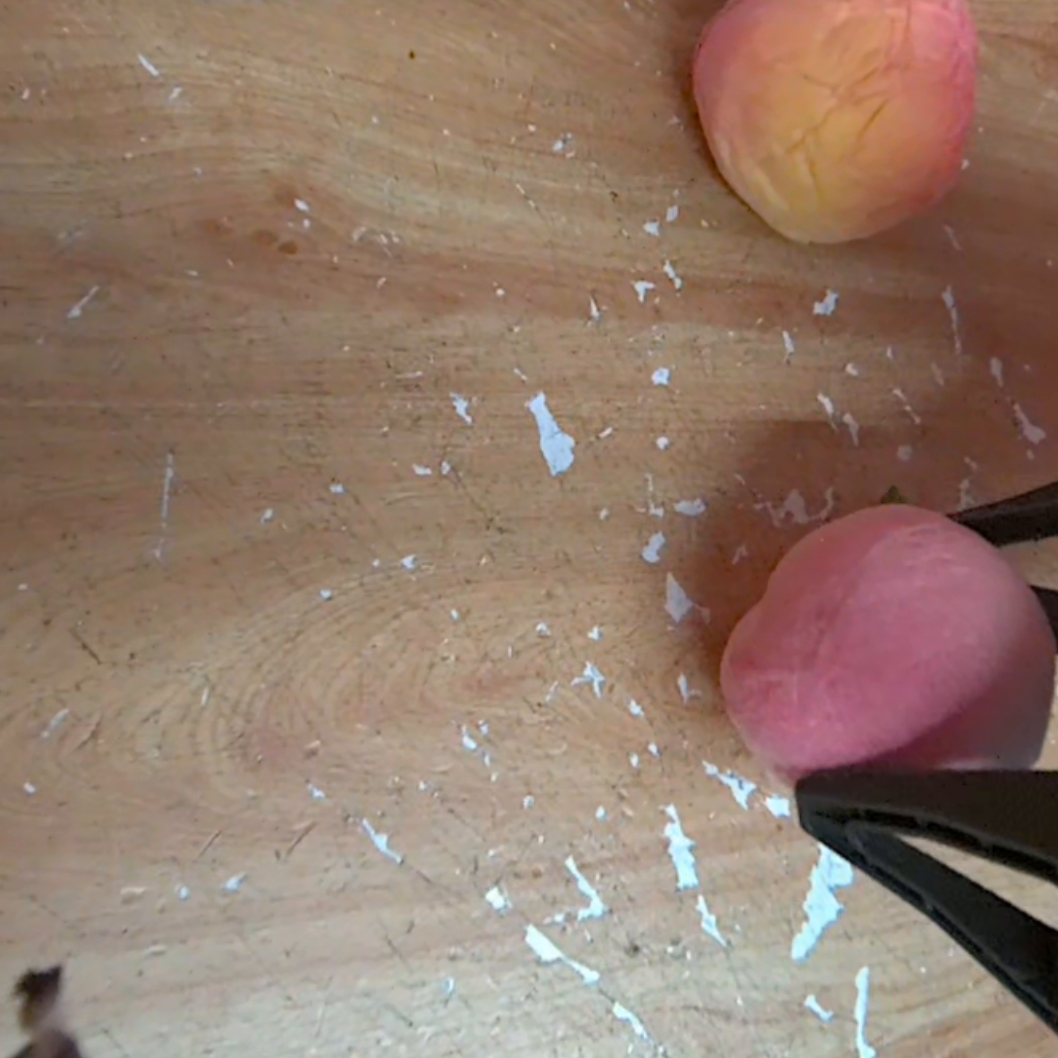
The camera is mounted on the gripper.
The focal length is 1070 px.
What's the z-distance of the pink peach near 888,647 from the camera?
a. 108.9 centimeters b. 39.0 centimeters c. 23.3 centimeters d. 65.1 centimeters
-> c
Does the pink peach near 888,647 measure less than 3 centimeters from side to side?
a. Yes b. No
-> b
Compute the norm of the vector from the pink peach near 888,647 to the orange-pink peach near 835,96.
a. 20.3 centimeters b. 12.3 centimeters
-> b
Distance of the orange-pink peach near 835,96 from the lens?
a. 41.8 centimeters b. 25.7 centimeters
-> b
